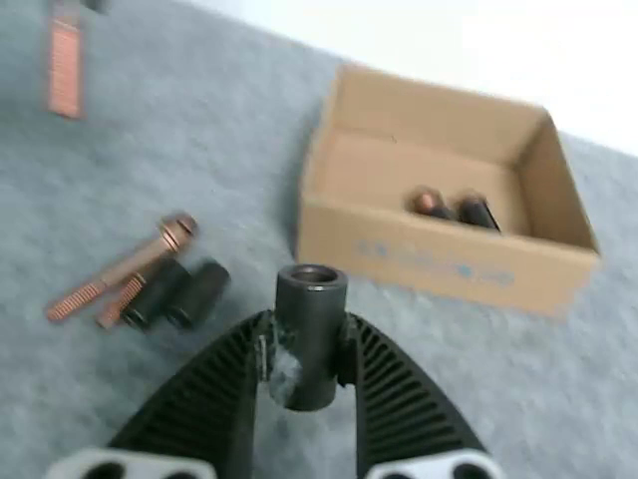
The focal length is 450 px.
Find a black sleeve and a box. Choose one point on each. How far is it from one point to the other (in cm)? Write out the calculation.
Black sleeve: at (311, 300), depth ≈ 11.7 cm
Box: at (449, 263), depth ≈ 23.4 cm
Offset across the image ≈ 6.7 cm
Depth offset = 23.4 − 11.7 = 11.7 cm
Straight-line distance = √(offset across the image² + depth offset²) = √(6.7² + 11.7²) = 13.5 cm
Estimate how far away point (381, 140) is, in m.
0.354
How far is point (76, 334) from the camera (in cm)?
20.8
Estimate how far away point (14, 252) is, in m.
0.235
